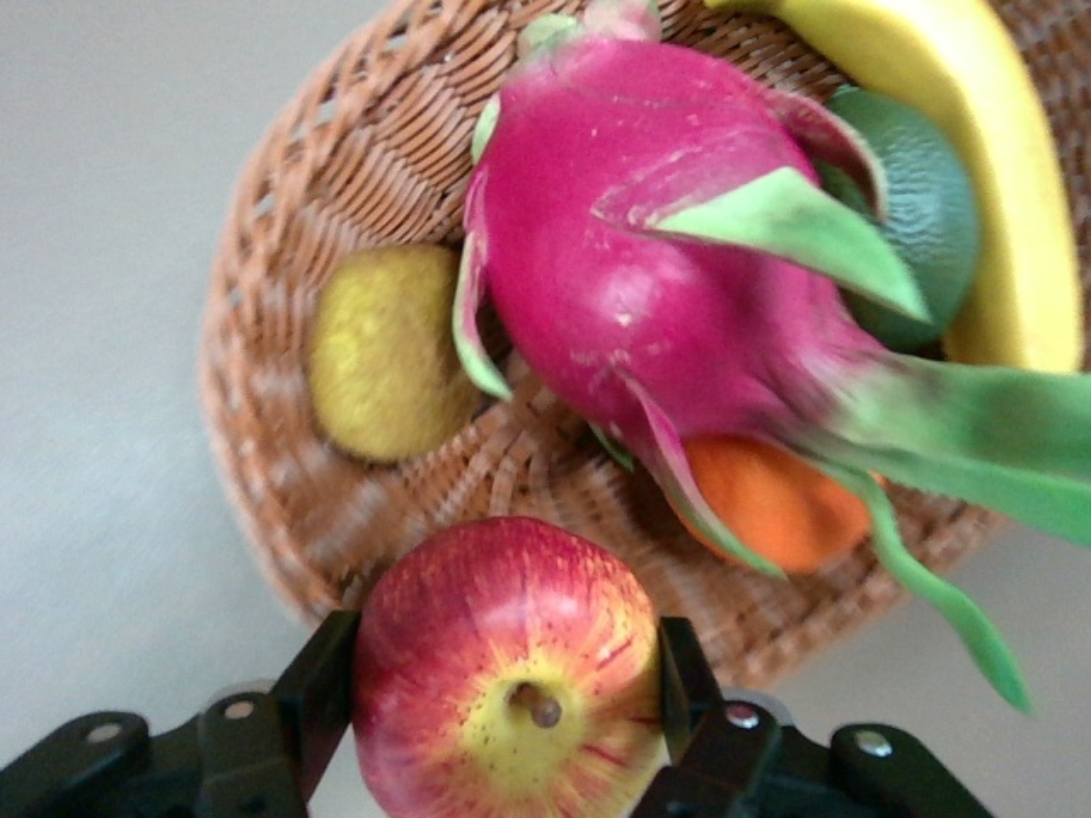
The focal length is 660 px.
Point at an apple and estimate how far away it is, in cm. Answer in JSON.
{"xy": [505, 665], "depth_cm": 13.0}
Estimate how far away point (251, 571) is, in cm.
26.5
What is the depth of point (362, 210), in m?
0.21
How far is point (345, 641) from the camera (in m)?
0.14
